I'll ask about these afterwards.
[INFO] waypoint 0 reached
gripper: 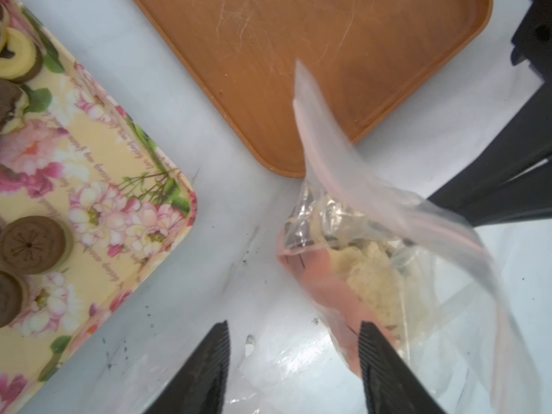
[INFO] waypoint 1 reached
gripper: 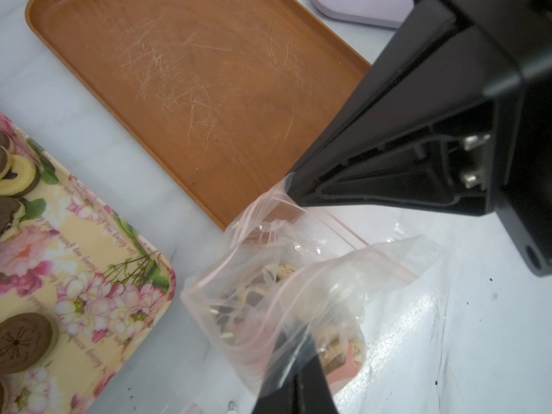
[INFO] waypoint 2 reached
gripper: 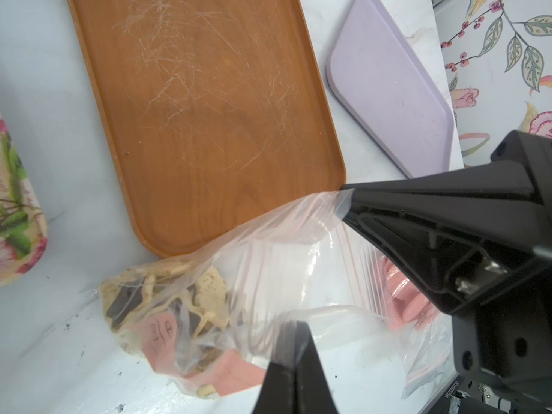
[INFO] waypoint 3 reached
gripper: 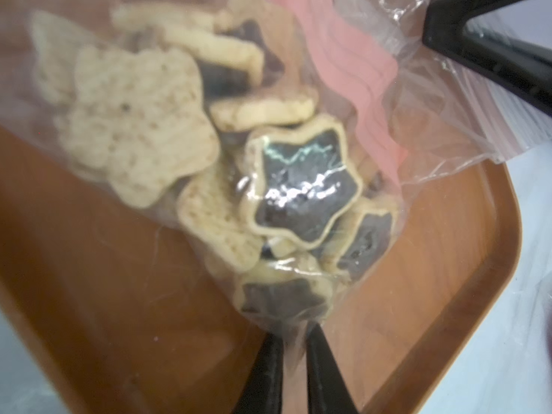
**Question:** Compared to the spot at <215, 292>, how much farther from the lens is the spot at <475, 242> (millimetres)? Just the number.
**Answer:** 56

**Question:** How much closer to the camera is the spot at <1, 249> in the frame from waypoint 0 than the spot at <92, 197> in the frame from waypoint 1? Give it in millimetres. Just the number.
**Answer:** 42

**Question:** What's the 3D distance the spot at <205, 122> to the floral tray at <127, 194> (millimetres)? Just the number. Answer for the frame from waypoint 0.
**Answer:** 64

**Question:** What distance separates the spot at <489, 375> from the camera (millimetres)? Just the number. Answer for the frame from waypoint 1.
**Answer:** 195

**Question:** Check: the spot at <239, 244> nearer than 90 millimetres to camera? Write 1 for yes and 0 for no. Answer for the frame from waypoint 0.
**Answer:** 0

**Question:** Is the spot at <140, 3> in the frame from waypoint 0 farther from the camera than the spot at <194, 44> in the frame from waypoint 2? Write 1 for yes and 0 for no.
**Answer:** 0

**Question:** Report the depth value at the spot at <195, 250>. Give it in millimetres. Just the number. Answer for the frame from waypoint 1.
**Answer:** 202

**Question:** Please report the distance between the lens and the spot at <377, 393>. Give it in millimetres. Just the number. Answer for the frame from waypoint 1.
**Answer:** 186

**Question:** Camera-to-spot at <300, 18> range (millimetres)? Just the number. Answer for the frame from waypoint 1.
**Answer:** 274

